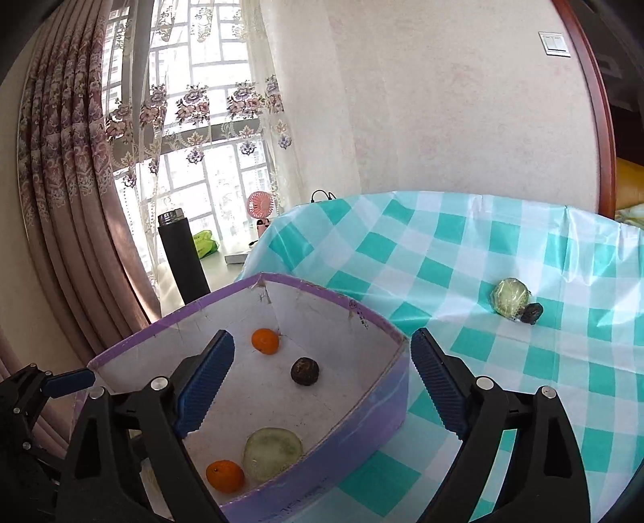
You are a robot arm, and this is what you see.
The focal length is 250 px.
1. i need the depth for the dark brown wrinkled fruit at x=305, y=371
a: 29 centimetres b: 6 centimetres c: 14 centimetres d: 3 centimetres
a
2. In this image, is the dark brown wrinkled fruit at x=305, y=371 narrower than 2 centimetres?
a: Yes b: No
b
3. Length of the straight line joining the dark brown wrinkled fruit at x=305, y=371 and the tangerine at x=265, y=340?
a: 9 centimetres b: 4 centimetres
a
4. Where along the depth axis is the tangerine at x=265, y=340, counting from the camera?
a: 4 centimetres b: 17 centimetres c: 8 centimetres d: 35 centimetres
d
